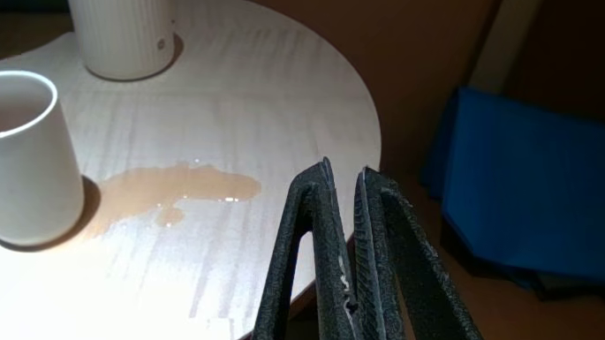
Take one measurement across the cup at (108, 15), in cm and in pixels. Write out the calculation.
Real size ≈ 8.8 cm
Endpoints: (73, 20), (169, 8)
Size in pixels = √((169 − 73)² + (20 − 8)²) = 97 px
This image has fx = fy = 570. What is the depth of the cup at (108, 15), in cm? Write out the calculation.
Distance = focal length × real size / size in pixels = 570 × 8.8 / 97 = 51.7 cm
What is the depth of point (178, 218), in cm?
41.6
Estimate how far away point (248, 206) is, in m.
0.43
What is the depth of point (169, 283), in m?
0.37
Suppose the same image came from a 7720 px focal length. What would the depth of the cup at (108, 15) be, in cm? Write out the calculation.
Distance = focal length × real size / size in pixels = 7720 × 8.8 / 97 = 700.4 cm
